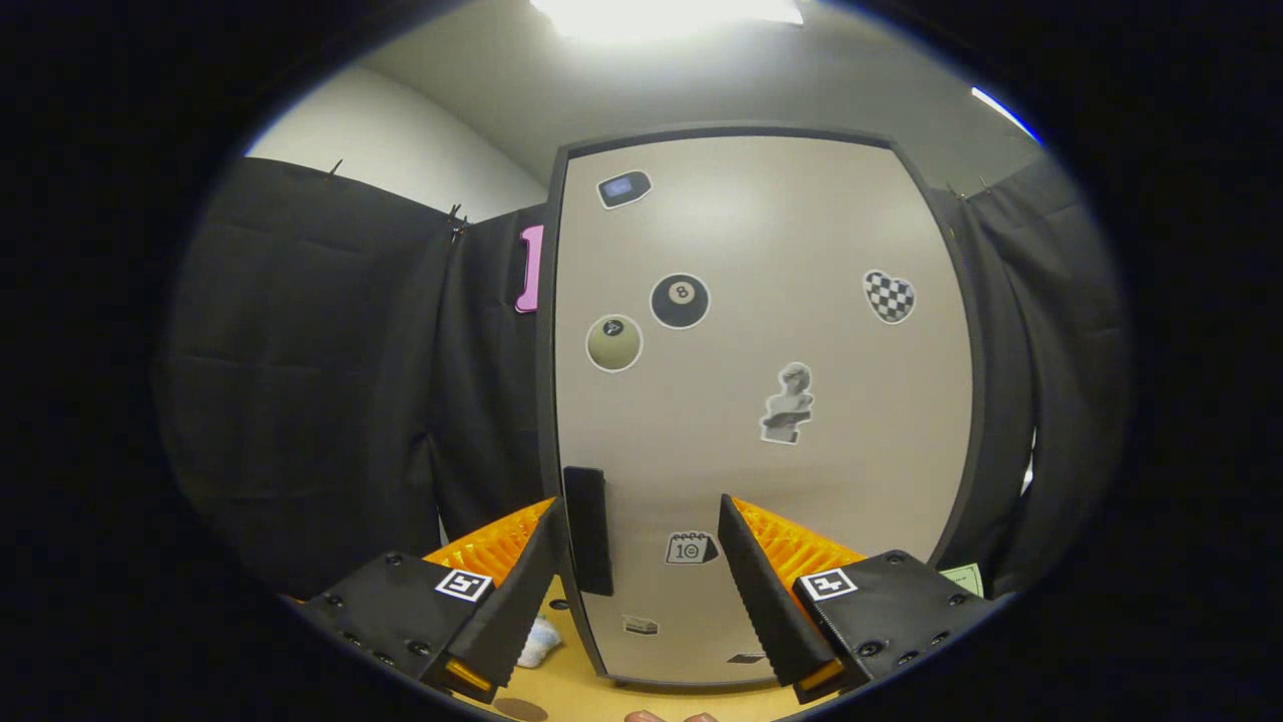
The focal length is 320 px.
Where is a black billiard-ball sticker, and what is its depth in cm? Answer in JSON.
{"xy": [679, 297], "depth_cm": 21.7}
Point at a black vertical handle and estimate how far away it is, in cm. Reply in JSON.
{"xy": [581, 479], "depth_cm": 20.9}
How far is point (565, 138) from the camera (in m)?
1.618
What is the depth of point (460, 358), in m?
0.841
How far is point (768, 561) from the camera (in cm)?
8.5
